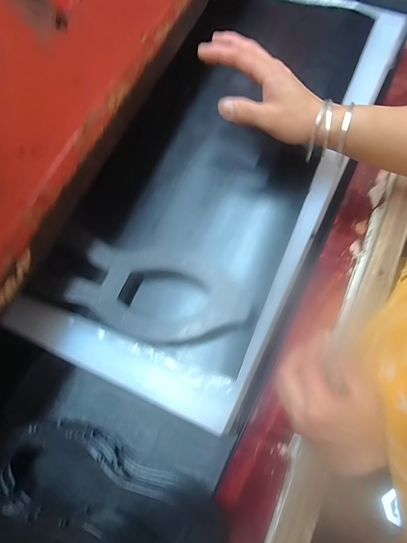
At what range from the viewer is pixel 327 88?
1.748ft

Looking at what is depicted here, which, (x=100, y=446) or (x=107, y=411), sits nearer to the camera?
(x=100, y=446)

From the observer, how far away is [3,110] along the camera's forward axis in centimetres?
27.5

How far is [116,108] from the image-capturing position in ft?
1.181

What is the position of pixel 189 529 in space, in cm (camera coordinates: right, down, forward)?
(-0.9, 24.7, 29.4)

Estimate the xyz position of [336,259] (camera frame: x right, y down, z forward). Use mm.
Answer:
(169, -12, 373)

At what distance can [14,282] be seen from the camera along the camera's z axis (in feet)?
1.020

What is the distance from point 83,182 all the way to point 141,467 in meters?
0.285

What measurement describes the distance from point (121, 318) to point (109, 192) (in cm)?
16.1

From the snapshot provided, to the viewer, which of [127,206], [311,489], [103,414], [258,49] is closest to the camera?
[311,489]

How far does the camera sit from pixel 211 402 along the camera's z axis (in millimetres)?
298

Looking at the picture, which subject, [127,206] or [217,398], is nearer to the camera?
[217,398]

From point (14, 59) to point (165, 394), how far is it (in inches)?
11.52

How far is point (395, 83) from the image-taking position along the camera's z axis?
1.499 feet

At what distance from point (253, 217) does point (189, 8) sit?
26.2 cm

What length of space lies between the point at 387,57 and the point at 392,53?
0.018 metres

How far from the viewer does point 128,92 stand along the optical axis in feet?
1.195

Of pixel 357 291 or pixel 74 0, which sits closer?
pixel 74 0

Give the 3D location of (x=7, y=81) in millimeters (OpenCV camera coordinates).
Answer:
(-136, -136, 272)

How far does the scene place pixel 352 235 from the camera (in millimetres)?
384

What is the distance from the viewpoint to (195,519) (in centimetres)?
29.8

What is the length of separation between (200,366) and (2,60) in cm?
28.4

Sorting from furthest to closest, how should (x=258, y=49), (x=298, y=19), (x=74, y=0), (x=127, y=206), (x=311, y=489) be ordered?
(x=298, y=19) → (x=127, y=206) → (x=258, y=49) → (x=311, y=489) → (x=74, y=0)
